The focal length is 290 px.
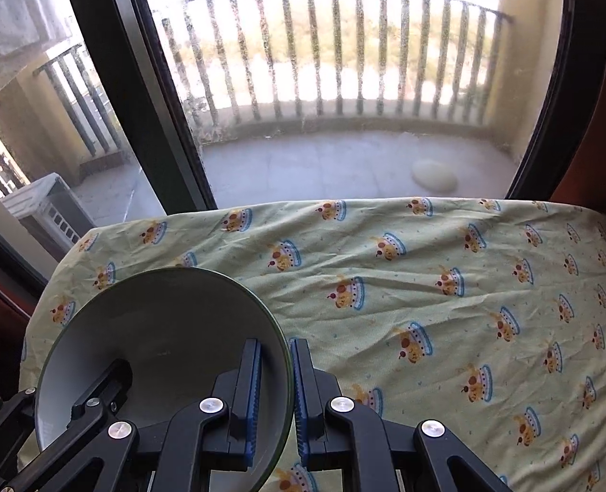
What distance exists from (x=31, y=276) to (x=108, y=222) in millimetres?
741

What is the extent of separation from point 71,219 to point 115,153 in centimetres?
99.4

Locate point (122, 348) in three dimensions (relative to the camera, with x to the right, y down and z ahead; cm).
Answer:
(-9.8, 5.5, 13.2)

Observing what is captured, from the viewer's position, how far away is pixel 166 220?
14.55 inches

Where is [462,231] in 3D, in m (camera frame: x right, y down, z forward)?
(0.200, -0.022, 0.331)

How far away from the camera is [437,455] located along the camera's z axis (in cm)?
5.4

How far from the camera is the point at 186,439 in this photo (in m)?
0.06

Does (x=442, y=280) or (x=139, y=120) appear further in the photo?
(x=139, y=120)

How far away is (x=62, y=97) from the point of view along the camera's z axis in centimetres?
146.6

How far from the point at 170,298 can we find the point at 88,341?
0.178ft

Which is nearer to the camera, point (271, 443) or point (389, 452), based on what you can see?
point (389, 452)

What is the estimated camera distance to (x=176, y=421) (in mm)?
65

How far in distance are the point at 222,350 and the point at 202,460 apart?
8.0 centimetres

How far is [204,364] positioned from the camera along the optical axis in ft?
0.45

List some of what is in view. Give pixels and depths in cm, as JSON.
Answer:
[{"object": "wrinkly pale-yellow tablecloth", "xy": [443, 281], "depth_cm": 29.3}, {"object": "railing", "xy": [324, 52], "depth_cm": 40.6}]

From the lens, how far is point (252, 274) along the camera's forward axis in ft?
1.01

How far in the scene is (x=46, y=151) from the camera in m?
1.51

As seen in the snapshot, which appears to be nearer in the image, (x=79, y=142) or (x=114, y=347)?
(x=114, y=347)
